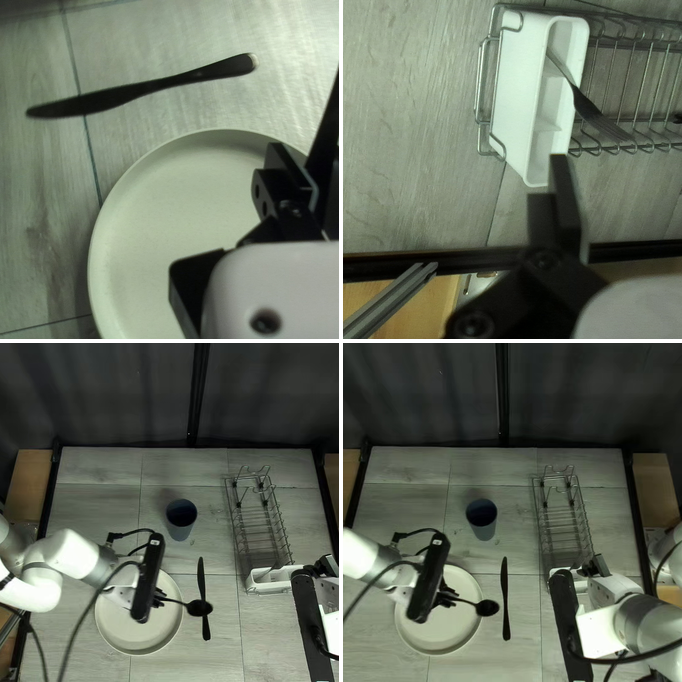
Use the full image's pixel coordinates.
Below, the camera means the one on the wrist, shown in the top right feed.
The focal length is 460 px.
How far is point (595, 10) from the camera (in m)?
0.507
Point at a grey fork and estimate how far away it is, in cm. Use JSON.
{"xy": [599, 115], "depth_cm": 40.5}
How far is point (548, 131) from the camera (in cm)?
44.2
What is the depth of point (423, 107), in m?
0.467
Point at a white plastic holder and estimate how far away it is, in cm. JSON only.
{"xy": [521, 101], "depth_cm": 42.3}
